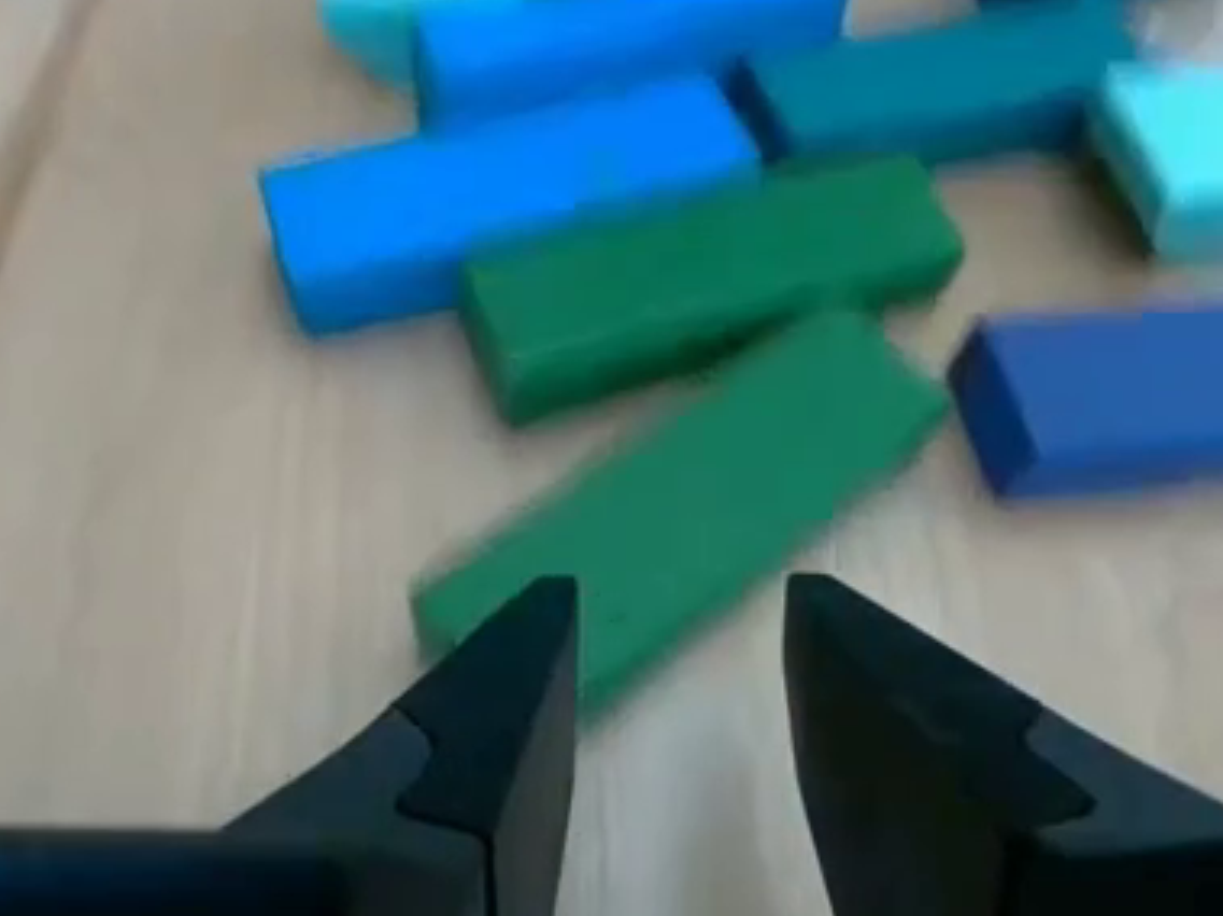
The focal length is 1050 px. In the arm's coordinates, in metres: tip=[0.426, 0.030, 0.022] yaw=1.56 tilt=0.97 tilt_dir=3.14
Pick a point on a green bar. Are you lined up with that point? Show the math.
Green bar: pixel (692, 511)
Where the gripper would land if it went straight down: (667, 705)
Offset right in the image ~ 0.003 m
Offset up in the image ~ 0.021 m
Image right, in the arm's axes = (cos(yaw), sin(yaw)) = (cos(1.56), sin(1.56)) = (0.011, 1.000)
Image up, in the arm's axes = (-sin(yaw), cos(yaw)) = (-1.000, 0.011)
Move = offset right * image right + offset up * image up = 0.003 * (0.011, 1.000) + 0.021 * (-1.000, 0.011) = (-0.021, 0.003) m
New position = tip + move = (0.426, 0.030) + (-0.021, 0.003) = (0.405, 0.033) m
Length of the move = sqrt((-0.021)**2 + 0.003**2) = 0.021 m
Lined up (within 0.02 m)? 0.021 >= 0.02, so no
